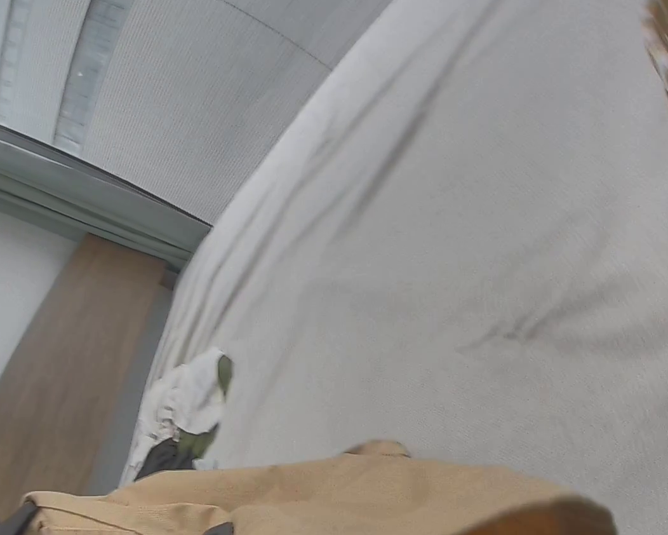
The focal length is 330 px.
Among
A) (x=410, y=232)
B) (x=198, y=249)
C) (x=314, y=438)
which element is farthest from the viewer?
(x=198, y=249)

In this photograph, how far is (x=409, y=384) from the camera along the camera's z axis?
0.241 metres

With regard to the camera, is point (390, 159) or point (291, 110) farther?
point (291, 110)

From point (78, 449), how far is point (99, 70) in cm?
130.5

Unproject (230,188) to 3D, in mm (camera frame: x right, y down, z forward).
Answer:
(-396, -329, 1299)

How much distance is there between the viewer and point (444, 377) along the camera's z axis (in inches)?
8.74

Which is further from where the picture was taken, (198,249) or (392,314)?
(198,249)

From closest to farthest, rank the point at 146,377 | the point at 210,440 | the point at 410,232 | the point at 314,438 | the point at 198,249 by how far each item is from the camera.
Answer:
the point at 314,438 < the point at 410,232 < the point at 210,440 < the point at 146,377 < the point at 198,249

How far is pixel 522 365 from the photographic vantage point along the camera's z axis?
0.611 ft

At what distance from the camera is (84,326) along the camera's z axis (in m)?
0.935

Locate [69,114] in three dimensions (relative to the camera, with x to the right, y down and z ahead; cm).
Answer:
(-94.9, -66.9, 99.9)

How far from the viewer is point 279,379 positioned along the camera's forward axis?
37.6 cm

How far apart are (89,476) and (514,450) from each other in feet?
3.446

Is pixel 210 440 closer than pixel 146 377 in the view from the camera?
Yes

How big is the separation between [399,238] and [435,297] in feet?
0.290

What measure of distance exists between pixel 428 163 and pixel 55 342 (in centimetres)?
117.0

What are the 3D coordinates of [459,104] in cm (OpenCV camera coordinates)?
(14.3, -18.1, 36.6)

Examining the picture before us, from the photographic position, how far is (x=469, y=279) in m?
0.250

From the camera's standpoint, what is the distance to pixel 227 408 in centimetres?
44.1

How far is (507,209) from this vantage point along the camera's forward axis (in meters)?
0.253

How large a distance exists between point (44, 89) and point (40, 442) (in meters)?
1.295

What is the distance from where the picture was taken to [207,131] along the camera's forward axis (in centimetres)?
115.6

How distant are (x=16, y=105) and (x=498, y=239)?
5.376 feet
